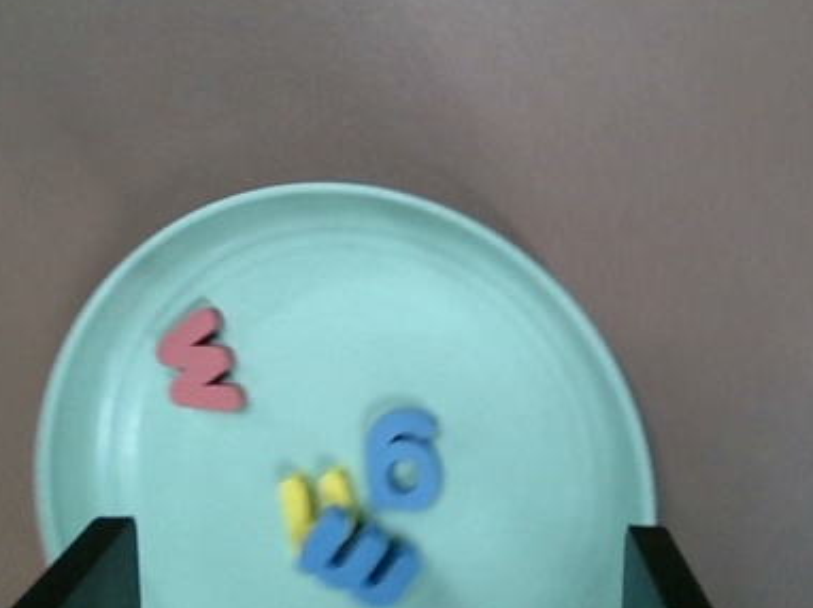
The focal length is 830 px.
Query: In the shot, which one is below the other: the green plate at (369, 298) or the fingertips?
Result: In the shot, the fingertips are below the green plate at (369, 298).
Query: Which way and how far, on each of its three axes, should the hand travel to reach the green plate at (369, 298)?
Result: Looks like 1.2 centimeters to the left, 3.7 centimeters up and 11.4 centimeters forward.
